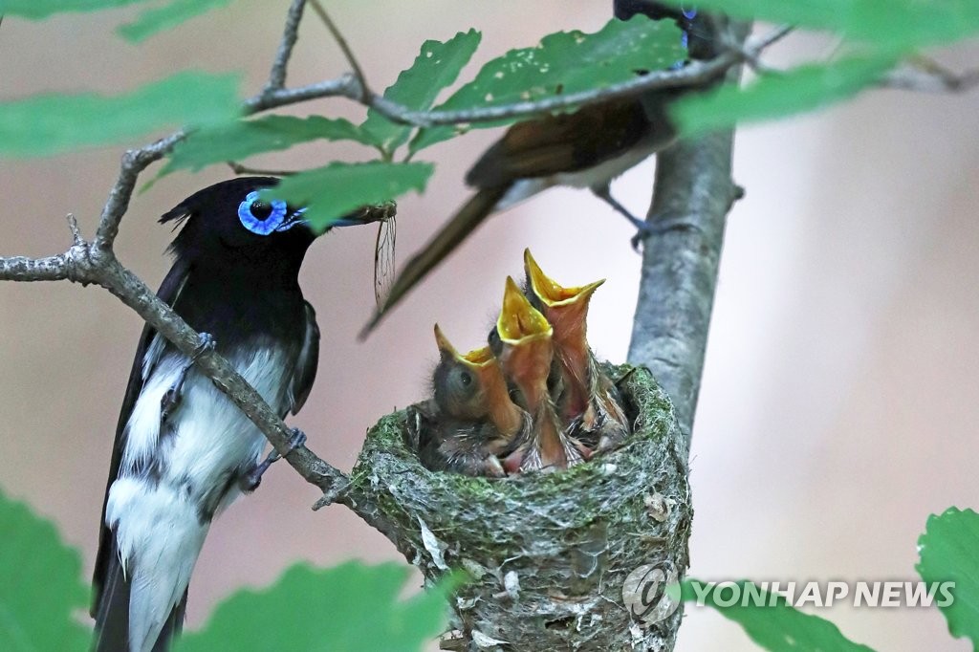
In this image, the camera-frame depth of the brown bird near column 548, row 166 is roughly 0.434 m.
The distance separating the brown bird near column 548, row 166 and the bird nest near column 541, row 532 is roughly 0.128 m.
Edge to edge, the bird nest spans 0.068 m.
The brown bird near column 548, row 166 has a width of 0.046 m.
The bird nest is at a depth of 0.345 m.
